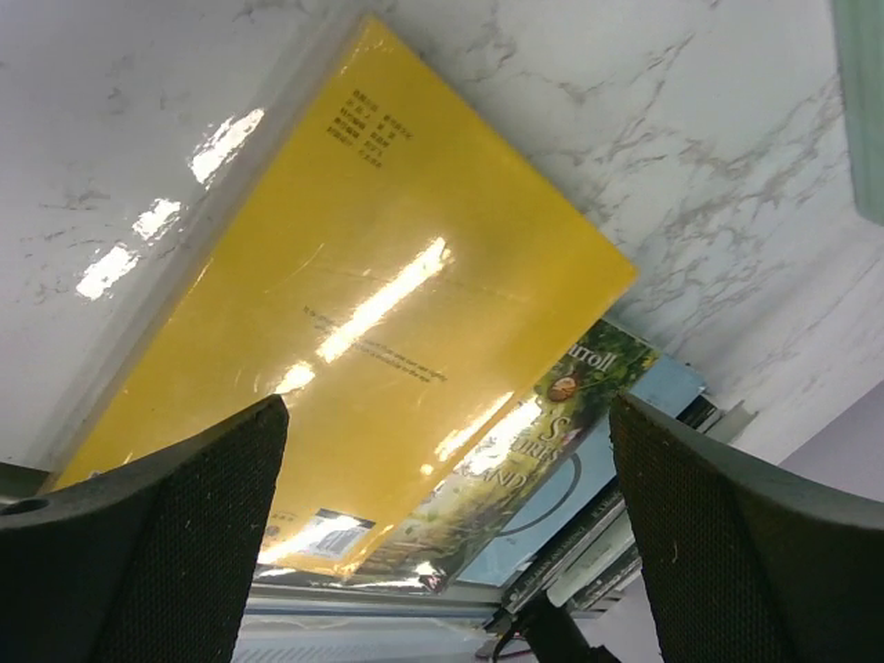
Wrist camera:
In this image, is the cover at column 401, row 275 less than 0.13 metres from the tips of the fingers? Yes
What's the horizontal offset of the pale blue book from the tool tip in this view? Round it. Right 0.14 metres
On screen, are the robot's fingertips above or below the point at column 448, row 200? Below
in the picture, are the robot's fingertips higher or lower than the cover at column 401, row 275 Lower
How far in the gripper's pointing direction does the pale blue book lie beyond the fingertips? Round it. 0.10 metres
